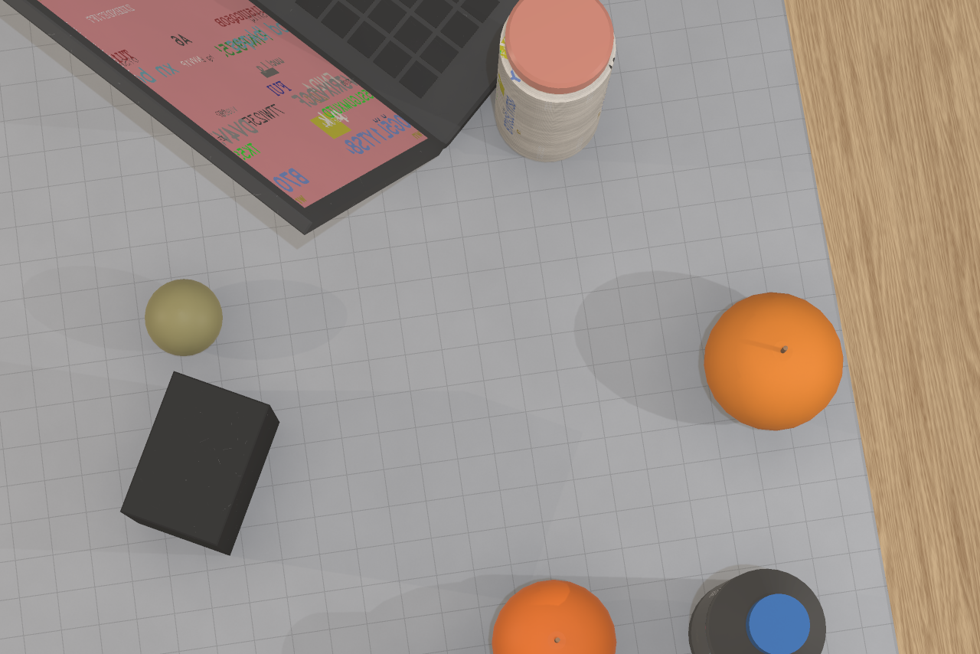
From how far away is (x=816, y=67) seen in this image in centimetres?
210.6

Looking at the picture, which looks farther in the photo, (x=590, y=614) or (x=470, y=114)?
(x=470, y=114)

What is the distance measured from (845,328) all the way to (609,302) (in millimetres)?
844

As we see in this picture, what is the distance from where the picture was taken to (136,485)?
1165mm

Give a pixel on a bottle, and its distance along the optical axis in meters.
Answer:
(759,616), 1.093 meters

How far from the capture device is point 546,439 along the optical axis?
124.6cm

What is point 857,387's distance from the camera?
205.3 cm

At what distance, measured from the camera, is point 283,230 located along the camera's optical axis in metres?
1.26

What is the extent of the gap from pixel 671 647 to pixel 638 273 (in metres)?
0.21

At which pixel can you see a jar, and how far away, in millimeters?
[553,76], 1127 millimeters

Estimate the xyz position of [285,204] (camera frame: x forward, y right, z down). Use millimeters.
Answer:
(1087, -100, -60)

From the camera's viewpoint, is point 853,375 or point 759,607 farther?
point 853,375

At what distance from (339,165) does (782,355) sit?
256 mm

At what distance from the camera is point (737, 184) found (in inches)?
50.15

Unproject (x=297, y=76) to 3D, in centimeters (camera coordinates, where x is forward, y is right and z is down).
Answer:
(121.9, -10.6, -13.7)

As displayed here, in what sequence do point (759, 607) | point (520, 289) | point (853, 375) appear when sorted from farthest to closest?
point (853, 375)
point (520, 289)
point (759, 607)

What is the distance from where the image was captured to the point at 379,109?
4.090ft

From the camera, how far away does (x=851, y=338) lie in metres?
2.06

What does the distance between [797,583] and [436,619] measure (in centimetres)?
21.2
